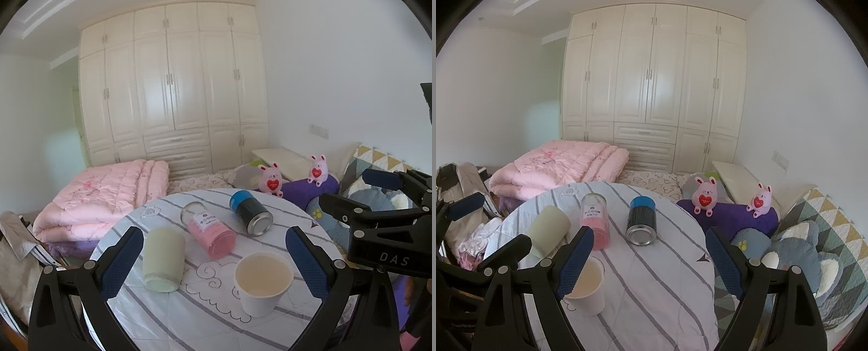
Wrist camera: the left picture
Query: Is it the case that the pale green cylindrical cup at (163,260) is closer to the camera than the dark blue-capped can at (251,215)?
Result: yes
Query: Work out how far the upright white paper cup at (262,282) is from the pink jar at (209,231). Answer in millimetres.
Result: 146
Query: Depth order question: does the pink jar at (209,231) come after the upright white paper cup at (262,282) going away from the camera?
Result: yes
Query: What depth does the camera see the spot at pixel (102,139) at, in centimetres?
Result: 175.9
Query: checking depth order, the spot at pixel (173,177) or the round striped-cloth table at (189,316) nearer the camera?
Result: round striped-cloth table at (189,316)
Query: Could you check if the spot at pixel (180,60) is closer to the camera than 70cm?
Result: no
